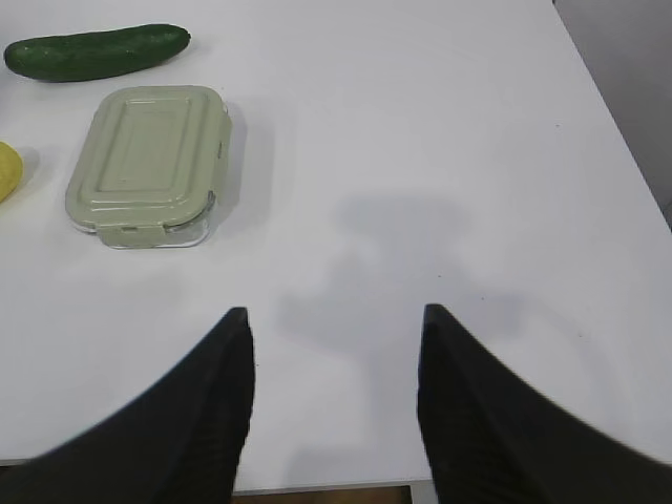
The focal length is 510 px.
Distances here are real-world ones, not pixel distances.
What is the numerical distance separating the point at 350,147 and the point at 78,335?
0.850 feet

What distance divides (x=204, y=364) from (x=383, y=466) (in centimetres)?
25.4

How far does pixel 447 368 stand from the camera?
94 millimetres

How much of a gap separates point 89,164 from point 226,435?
13.06 inches

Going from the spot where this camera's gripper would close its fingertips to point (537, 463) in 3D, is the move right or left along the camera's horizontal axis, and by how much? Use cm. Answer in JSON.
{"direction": "right", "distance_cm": 2.5}

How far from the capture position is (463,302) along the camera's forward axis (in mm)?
369

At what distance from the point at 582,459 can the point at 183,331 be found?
1.089 ft

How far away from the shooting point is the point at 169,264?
0.393 metres

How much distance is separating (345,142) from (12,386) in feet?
1.017

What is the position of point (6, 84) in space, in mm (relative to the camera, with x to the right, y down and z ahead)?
(-327, -146, 511)

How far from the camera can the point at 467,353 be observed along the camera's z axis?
0.094 meters

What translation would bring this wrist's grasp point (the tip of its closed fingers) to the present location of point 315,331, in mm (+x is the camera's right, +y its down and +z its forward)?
(-15, 43, 239)

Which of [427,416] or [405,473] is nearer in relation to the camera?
[427,416]

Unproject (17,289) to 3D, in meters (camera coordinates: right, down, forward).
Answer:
(-0.237, 0.042, 0.383)

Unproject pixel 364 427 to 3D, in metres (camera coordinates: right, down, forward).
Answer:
(0.016, 0.122, 0.323)

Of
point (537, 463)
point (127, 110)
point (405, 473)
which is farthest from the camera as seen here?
point (127, 110)

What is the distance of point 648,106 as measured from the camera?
21.67 inches

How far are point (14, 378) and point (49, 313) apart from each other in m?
0.048

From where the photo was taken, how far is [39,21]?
1.866ft

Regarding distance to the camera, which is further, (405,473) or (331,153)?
(331,153)

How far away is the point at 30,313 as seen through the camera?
1.222 feet

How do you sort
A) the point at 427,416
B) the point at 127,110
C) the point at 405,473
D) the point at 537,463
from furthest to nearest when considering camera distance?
the point at 127,110
the point at 405,473
the point at 427,416
the point at 537,463

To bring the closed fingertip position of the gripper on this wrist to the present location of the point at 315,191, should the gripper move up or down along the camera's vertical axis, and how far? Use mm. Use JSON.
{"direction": "up", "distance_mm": 60}

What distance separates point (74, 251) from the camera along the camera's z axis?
401mm

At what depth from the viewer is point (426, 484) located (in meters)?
0.305

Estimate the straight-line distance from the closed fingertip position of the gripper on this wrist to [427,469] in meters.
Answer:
0.226

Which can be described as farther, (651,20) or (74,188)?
(651,20)
